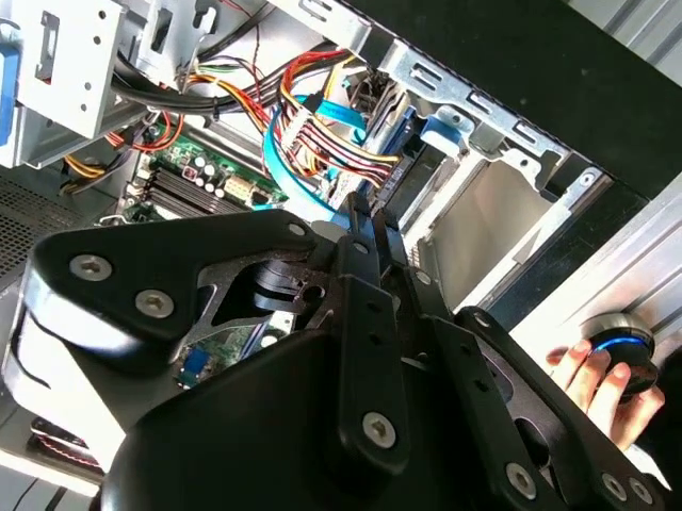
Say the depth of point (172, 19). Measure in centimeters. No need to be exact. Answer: 26 cm
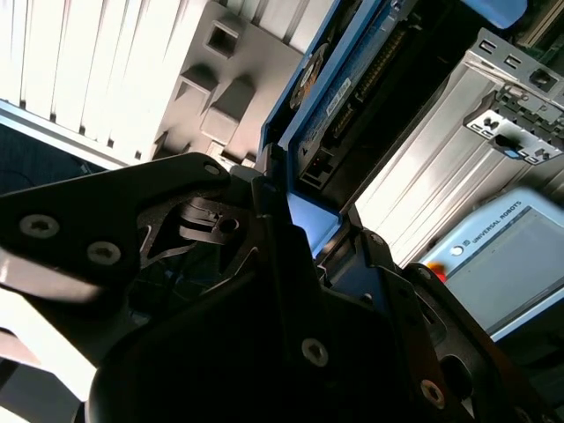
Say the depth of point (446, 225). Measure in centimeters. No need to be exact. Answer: 52 cm
